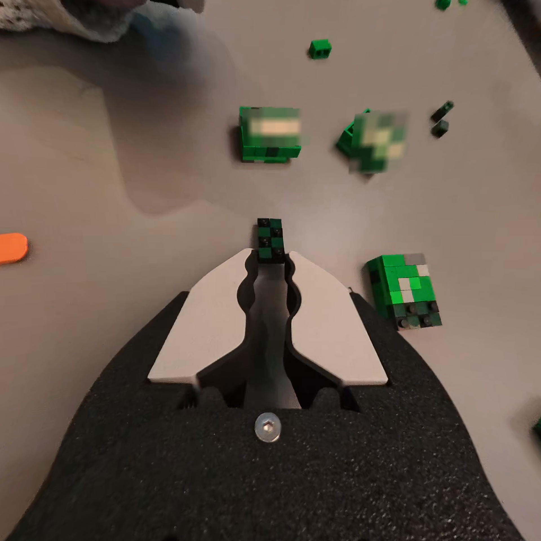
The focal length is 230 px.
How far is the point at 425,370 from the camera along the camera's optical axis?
2.57 inches

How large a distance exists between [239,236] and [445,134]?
214 mm

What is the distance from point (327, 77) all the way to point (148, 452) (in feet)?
0.874

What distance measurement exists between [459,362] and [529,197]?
175 mm

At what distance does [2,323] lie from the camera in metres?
0.118

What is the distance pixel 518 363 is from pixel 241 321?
21.6 cm

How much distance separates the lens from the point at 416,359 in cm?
6.8

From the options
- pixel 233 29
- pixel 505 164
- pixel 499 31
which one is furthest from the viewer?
pixel 499 31

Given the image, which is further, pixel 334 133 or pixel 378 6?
pixel 378 6

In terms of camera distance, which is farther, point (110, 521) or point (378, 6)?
point (378, 6)

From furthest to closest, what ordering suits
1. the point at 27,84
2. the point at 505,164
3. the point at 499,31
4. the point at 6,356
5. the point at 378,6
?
the point at 499,31, the point at 378,6, the point at 505,164, the point at 27,84, the point at 6,356

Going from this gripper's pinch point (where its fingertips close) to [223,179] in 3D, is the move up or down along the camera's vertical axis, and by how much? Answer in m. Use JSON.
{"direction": "up", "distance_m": 0.054}

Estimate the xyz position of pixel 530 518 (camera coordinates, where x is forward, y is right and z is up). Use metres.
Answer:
(0.141, 0.161, -0.154)

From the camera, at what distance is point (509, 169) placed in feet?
0.695

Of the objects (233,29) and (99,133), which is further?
(233,29)

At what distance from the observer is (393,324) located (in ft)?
0.462

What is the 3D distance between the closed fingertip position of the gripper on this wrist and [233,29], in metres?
0.202

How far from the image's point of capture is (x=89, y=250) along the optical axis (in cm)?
13.4

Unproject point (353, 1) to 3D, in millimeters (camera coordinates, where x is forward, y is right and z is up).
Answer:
(227, 83, 269)

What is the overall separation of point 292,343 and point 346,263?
10.4cm

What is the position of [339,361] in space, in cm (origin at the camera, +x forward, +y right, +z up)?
(6.7, 2.1, -2.7)

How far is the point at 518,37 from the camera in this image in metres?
0.265

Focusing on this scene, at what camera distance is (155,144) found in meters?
0.156

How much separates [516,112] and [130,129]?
0.362 m

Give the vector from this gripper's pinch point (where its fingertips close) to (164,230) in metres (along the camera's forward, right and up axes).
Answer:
(0.001, -0.068, 0.016)

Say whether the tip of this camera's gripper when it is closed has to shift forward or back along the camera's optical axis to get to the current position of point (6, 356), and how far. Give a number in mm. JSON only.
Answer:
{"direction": "back", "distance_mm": 28}

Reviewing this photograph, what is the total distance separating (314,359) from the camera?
68 mm
